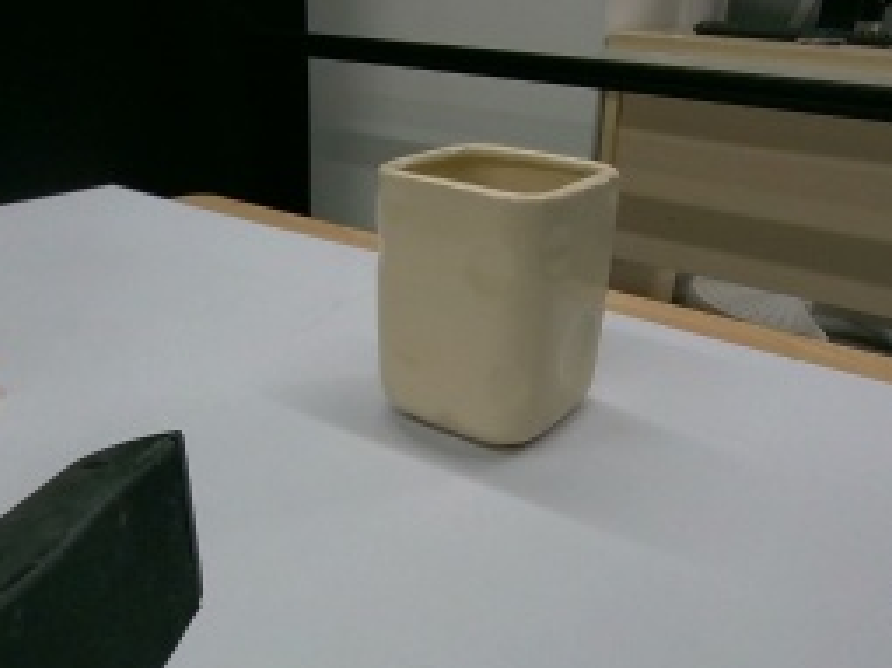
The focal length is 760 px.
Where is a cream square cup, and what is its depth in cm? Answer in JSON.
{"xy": [494, 211], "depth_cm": 26.7}
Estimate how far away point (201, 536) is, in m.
0.259
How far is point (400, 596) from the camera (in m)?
0.239
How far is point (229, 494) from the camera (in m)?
0.282
